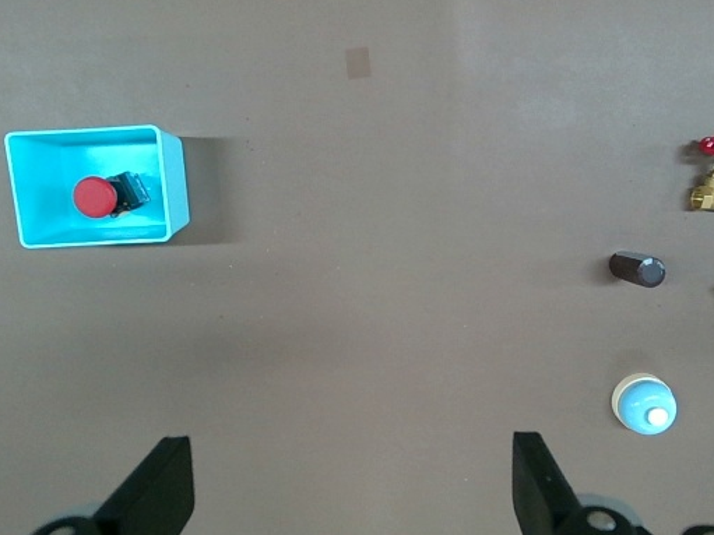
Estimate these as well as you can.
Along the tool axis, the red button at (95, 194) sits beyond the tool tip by 13in.
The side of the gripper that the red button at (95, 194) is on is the left.
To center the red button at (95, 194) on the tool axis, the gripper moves 10in left and 3in up.
